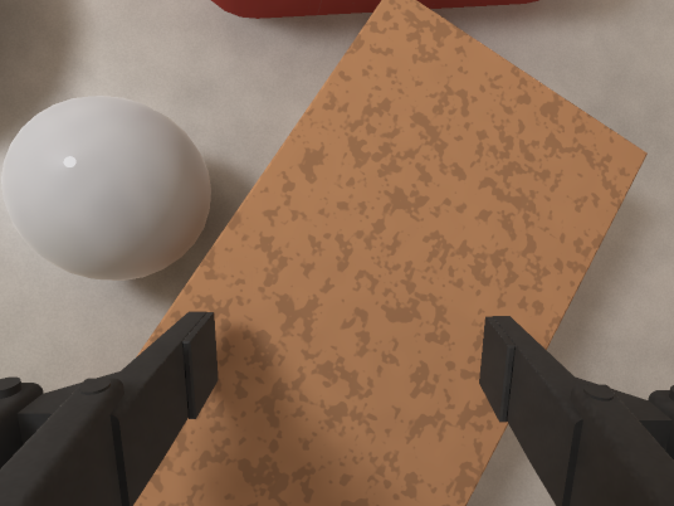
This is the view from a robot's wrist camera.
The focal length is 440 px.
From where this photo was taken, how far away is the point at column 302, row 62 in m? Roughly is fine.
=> Its depth is about 0.18 metres.
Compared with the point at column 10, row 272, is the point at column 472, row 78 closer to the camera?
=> Yes.
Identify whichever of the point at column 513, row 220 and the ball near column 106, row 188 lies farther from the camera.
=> It's the point at column 513, row 220.
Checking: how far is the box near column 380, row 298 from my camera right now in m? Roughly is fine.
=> The camera is 0.13 metres from the box near column 380, row 298.
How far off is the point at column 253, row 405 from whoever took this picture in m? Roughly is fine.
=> It's 0.13 metres away.
